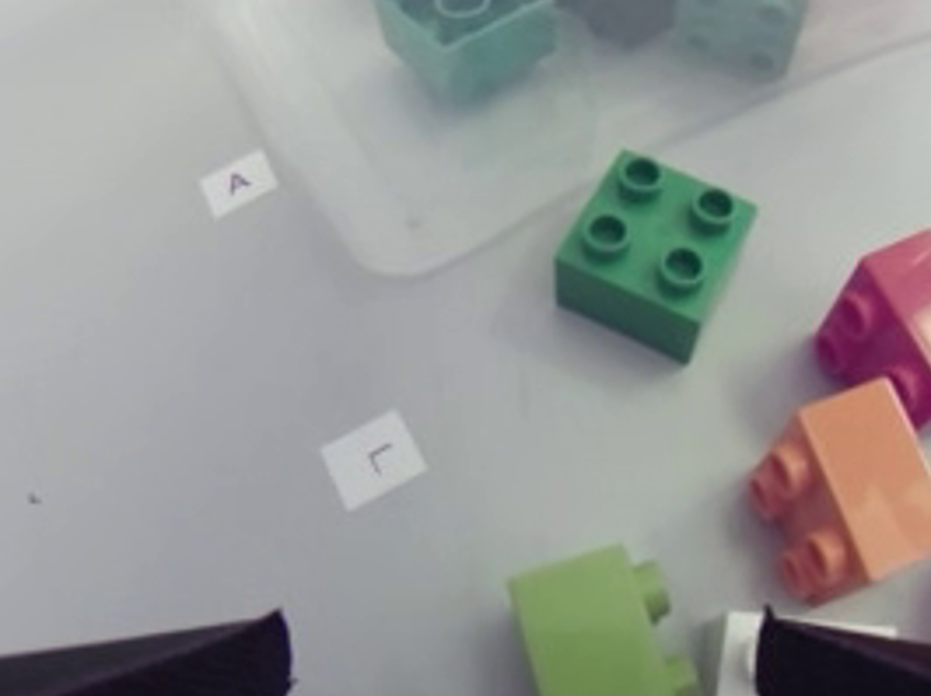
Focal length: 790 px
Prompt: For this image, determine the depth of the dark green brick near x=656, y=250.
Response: Roughly 15.1 cm.

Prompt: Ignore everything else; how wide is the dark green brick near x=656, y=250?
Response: That'd be about 3.1 cm.

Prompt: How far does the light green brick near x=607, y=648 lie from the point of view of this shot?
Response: It's roughly 11.4 cm from the lens.

